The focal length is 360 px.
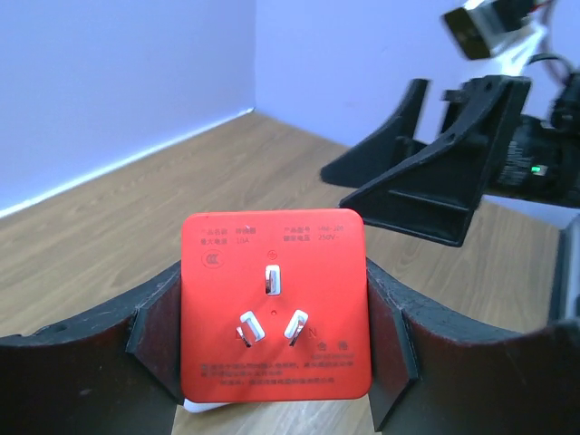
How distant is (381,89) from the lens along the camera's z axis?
720mm

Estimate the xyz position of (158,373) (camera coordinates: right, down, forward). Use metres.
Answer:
(-0.037, 0.041, 0.096)

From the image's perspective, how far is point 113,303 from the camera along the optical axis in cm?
9.4

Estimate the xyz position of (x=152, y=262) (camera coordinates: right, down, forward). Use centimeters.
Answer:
(-18.8, 5.4, 47.6)

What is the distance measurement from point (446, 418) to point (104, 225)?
55.4 centimetres

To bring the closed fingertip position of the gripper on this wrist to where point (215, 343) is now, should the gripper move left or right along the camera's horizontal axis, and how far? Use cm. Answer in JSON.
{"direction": "left", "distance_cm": 1.9}

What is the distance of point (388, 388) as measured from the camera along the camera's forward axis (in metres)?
0.096

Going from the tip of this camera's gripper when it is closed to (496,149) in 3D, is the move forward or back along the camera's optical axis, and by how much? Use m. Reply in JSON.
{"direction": "forward", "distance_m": 0.049}

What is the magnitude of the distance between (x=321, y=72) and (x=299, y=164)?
0.231m

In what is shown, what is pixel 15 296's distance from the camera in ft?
1.360

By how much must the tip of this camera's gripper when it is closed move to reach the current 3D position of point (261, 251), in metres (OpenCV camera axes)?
(-0.004, -0.007, -0.033)

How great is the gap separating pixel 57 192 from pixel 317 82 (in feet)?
1.843

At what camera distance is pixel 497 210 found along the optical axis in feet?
2.115

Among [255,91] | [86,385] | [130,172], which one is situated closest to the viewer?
[86,385]

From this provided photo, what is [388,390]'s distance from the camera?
3.78 inches

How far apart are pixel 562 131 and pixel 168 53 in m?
0.646

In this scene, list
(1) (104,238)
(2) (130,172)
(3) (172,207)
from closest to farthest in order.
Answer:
(1) (104,238), (3) (172,207), (2) (130,172)

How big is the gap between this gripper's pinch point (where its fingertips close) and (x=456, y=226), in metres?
0.130

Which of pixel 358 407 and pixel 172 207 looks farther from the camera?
pixel 172 207

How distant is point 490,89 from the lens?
198mm

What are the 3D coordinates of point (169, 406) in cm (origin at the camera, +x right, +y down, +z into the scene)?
(-3.7, 5.5, 10.5)

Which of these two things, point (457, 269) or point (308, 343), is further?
point (457, 269)

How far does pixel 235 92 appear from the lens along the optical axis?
2.794ft

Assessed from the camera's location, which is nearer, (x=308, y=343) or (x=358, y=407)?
(x=308, y=343)

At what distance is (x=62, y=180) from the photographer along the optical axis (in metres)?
0.592

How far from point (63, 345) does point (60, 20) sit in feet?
2.004

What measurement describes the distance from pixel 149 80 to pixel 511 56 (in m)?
0.609
